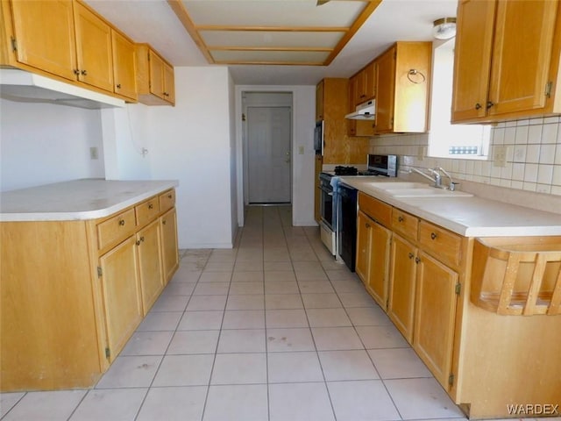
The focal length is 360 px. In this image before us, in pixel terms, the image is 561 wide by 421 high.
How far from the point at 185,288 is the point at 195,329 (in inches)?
30.4

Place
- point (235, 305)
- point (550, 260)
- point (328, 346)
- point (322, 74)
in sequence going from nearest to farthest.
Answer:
point (550, 260)
point (328, 346)
point (235, 305)
point (322, 74)

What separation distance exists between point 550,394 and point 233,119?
4279 millimetres

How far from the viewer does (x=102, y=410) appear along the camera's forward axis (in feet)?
5.59

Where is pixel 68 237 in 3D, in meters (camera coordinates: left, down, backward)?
(0.99, 0.13, -1.71)

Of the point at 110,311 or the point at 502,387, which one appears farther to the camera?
the point at 110,311

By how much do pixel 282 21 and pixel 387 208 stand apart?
1525mm

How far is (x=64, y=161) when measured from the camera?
3.20m

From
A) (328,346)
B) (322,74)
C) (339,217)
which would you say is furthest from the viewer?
(322,74)

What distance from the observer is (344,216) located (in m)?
3.59

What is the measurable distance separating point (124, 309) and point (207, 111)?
8.84 ft

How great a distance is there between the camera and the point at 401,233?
222 cm

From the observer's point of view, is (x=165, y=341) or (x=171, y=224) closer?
(x=165, y=341)

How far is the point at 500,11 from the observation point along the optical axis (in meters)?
1.74

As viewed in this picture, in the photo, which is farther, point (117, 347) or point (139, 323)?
point (139, 323)

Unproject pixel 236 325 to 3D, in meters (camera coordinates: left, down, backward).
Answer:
(0.30, 0.79, -2.51)

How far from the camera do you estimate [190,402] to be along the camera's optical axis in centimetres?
176

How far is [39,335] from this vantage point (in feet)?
5.84

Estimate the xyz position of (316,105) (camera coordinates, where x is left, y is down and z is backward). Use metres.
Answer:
(-0.53, -1.53, -5.32)

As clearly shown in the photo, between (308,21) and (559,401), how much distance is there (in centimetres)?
263

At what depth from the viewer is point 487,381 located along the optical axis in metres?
1.61

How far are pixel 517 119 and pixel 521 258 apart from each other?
101 cm

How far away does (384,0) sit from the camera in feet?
7.15
